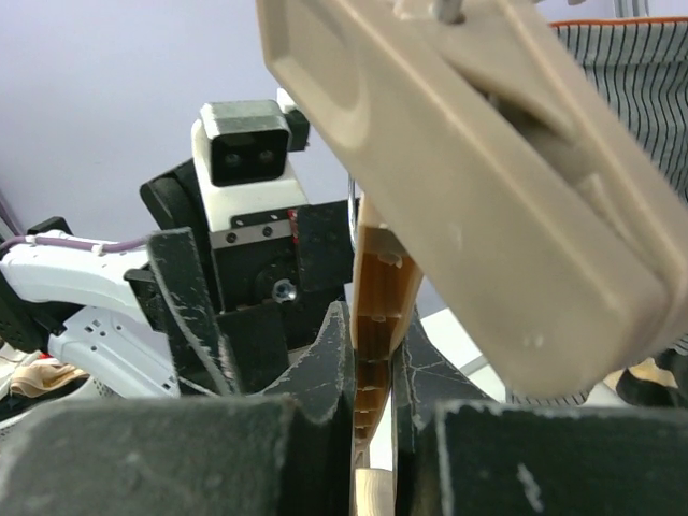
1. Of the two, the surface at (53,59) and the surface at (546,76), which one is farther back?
surface at (53,59)
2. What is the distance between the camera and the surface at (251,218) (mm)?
257
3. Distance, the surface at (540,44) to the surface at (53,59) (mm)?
771
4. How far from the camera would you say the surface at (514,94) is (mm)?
62
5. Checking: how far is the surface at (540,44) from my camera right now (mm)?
64
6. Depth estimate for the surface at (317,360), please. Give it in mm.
96
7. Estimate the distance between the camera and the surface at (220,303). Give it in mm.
256
